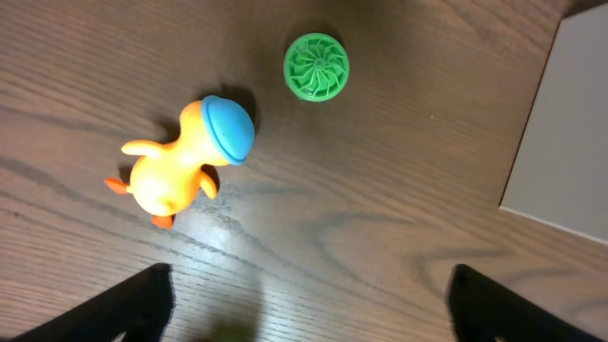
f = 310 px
Q1. Which is the closer of the two, the spot at pixel 560,14 or the spot at pixel 36,39?
A1. spot at pixel 36,39

Q2. what is distance between the spot at pixel 268,316 and the spot at pixel 488,112
Answer in metres.
A2. 0.283

Q3. Now find how far the spot at pixel 279,75 is from the spot at pixel 560,14. Answer in metres.
A3. 0.269

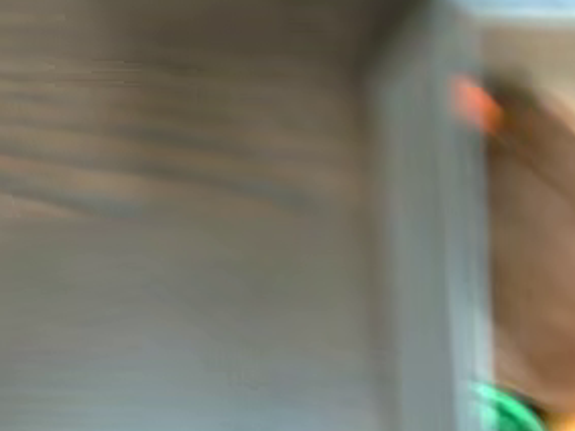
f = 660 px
Q4. what is distance between the spot at pixel 309,255 and the spot at pixel 53,391
Answer in metres.
A4. 0.121

Q5. Now find how far the spot at pixel 506,120 is from the spot at pixel 159,57. Answer in metres.
A5. 0.150

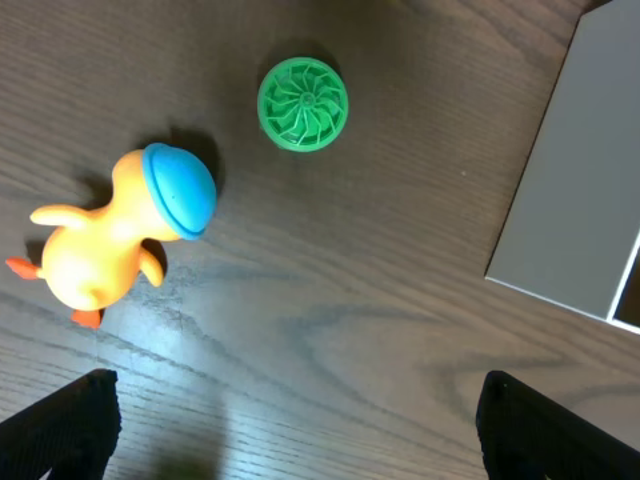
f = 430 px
Q6. what is distance between the spot at pixel 287,59 and the spot at pixel 16,432
Answer in metres.
A6. 0.242

Q7. Now find how far the spot at pixel 234,386 is from the spot at pixel 310,187. Answer in metres.
A7. 0.138

